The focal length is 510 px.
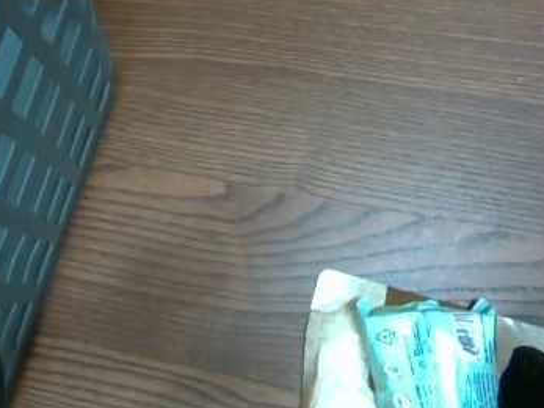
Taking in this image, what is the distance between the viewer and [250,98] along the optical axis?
361 mm

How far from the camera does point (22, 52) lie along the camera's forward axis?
0.724 feet

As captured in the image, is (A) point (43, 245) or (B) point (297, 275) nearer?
(A) point (43, 245)

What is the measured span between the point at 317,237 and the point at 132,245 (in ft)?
0.409

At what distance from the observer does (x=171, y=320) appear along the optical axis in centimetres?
33.1

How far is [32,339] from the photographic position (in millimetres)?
329

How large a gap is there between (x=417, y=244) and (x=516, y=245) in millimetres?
63

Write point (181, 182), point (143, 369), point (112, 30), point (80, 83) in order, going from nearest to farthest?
point (80, 83) → point (143, 369) → point (181, 182) → point (112, 30)

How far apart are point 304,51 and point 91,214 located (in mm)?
191

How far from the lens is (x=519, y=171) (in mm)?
348

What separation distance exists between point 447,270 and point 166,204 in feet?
0.623

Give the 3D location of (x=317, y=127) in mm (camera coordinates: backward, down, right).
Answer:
(-356, -53, 31)

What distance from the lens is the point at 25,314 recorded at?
0.303 m

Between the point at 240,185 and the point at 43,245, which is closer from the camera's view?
the point at 43,245

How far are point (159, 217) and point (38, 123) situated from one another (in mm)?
114

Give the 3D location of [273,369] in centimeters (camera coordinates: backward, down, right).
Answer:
(-32.5, 10.5, 0.0)

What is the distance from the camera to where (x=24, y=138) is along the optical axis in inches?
9.58

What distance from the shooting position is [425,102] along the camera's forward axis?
0.359 meters

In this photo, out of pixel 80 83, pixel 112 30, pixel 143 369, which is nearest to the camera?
pixel 80 83

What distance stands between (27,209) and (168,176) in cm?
10.5

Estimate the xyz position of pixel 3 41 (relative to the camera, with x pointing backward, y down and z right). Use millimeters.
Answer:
(-203, -68, -112)

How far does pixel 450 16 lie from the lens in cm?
37.2

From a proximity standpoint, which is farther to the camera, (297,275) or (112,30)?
(112,30)
